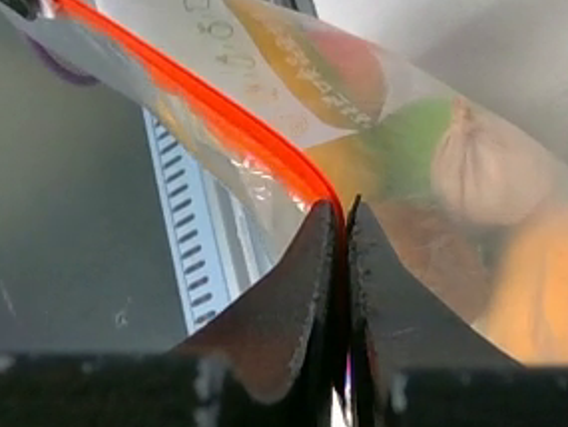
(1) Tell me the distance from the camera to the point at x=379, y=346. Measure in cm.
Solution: 8.9 cm.
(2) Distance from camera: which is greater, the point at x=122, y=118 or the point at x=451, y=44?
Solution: The point at x=122, y=118.
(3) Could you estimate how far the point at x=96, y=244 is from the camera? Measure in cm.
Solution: 58.4 cm.
